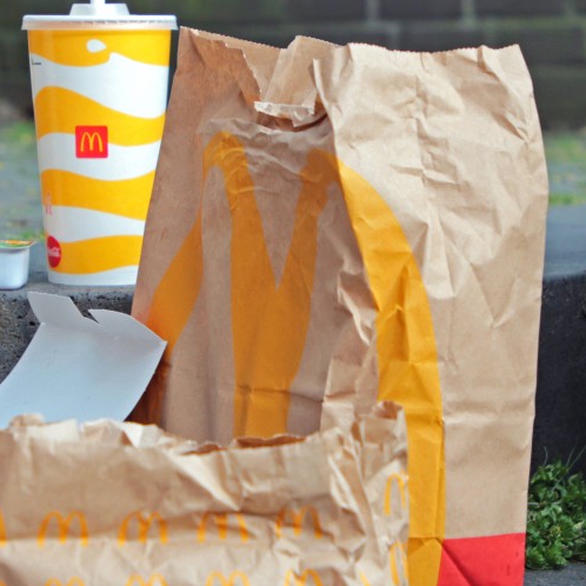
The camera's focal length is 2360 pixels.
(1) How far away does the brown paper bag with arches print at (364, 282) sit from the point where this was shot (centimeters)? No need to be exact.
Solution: Approximately 113 cm.
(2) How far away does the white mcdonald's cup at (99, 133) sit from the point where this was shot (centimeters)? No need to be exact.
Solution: Approximately 141 cm.
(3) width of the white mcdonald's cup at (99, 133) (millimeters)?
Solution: Approximately 74 mm.
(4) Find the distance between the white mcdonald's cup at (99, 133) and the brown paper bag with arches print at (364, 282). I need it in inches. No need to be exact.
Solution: Approximately 13 in.
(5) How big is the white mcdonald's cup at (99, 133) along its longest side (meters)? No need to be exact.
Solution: Approximately 0.17 m.
